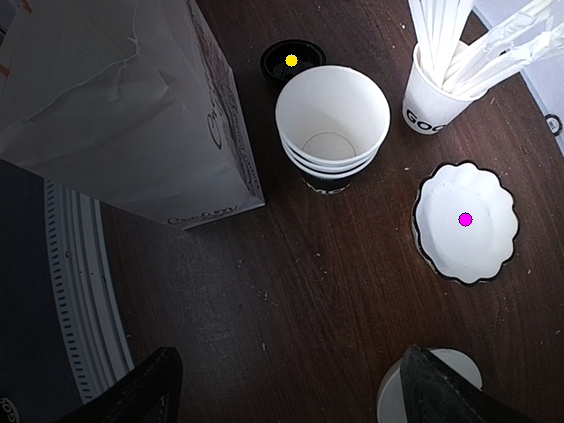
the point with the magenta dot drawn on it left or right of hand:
Right.
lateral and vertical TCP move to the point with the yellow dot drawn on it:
Right 0cm / up 12cm.
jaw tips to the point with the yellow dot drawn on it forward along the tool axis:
38cm.
